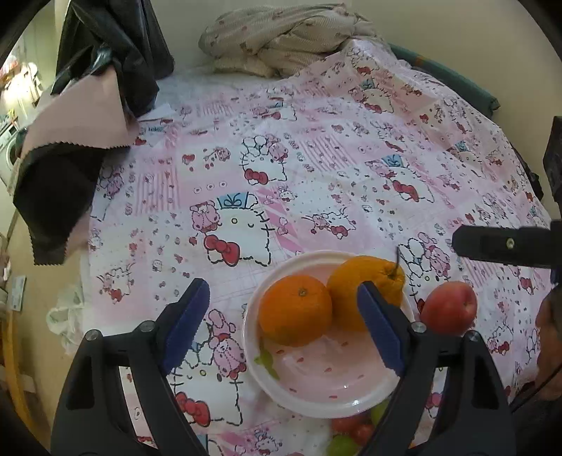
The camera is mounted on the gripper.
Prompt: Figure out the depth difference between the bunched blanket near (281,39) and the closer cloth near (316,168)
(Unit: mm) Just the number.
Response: 231

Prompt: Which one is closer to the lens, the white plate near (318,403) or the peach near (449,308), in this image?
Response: white plate

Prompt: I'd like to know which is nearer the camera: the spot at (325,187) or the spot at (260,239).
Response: spot at (260,239)

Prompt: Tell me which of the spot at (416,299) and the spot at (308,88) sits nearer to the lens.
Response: spot at (416,299)

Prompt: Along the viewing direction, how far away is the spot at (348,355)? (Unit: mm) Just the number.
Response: 209

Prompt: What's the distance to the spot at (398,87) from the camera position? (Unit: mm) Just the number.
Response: 499

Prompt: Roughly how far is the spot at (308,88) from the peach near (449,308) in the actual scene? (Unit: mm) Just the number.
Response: 724

